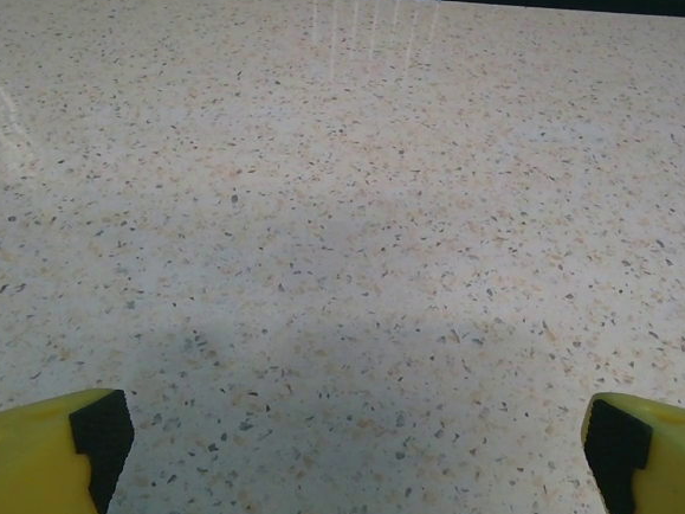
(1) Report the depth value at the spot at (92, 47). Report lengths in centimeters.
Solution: 30.3 cm
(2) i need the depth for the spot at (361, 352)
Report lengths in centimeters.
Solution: 17.8 cm
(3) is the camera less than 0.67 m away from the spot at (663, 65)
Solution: yes
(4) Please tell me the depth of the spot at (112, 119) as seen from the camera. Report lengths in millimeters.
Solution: 257 mm
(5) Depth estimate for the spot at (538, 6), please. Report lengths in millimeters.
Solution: 419 mm
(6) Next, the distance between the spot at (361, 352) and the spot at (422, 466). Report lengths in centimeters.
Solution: 4.5 cm
